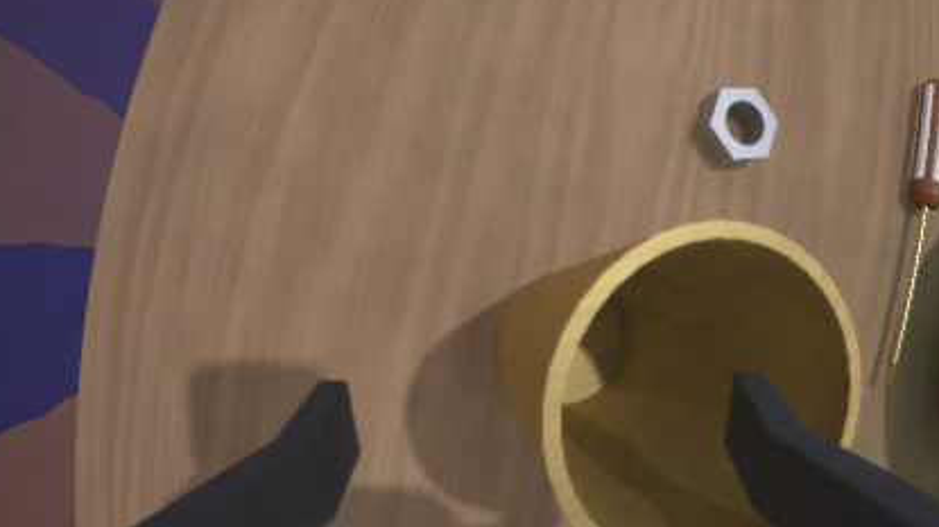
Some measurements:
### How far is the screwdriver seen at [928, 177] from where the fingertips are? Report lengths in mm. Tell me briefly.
The screwdriver seen at [928, 177] is 215 mm away.

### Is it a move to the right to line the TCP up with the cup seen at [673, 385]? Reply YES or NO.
YES

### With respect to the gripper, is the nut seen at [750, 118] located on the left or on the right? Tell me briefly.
Right, that's it.

